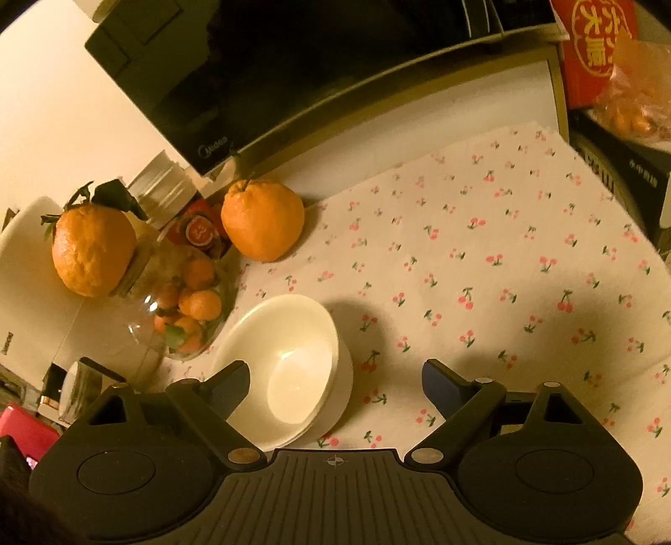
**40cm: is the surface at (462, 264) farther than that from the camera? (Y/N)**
N

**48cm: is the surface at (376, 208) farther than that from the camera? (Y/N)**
N

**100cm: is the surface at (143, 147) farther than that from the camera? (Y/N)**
N

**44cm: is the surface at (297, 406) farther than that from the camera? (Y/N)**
N

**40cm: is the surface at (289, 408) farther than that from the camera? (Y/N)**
N

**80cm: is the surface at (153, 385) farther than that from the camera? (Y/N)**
N

